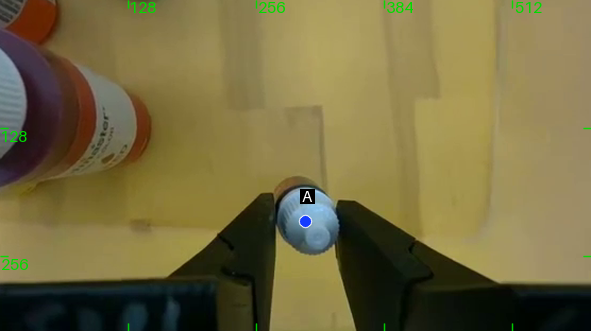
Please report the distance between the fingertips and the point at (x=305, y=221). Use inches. about 1 inch
